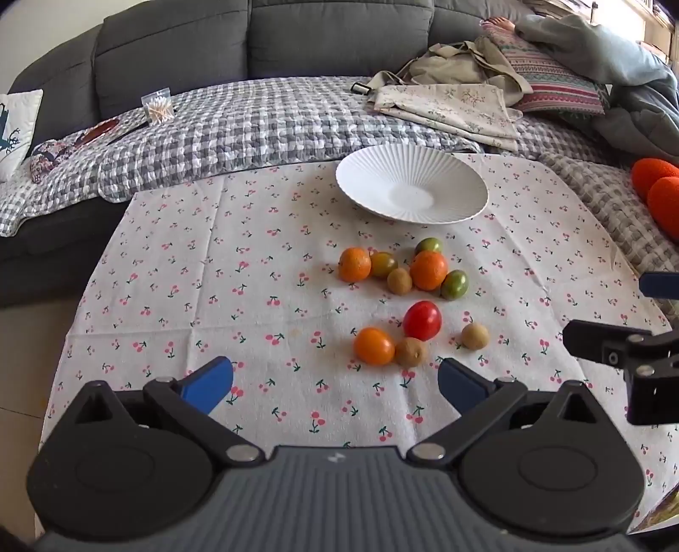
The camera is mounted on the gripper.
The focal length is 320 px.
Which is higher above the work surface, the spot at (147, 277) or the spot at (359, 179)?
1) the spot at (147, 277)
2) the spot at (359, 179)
2
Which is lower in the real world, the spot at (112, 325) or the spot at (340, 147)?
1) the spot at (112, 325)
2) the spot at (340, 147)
1
